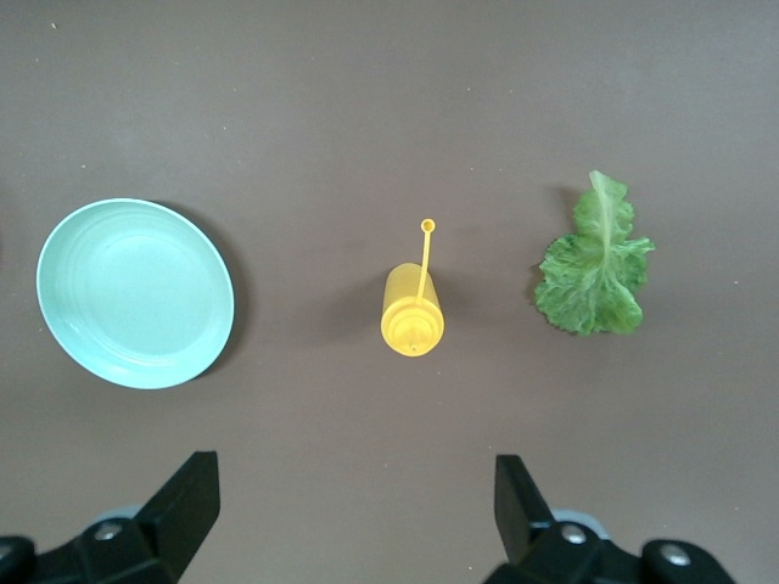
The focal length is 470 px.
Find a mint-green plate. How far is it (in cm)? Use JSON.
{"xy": [136, 288], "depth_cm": 48.9}
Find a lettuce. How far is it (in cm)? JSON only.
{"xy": [593, 268], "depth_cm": 46.5}
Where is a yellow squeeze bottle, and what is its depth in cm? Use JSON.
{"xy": [412, 319], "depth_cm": 34.2}
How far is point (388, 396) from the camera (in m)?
0.523
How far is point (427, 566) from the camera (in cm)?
58.0
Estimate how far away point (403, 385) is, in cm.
51.9
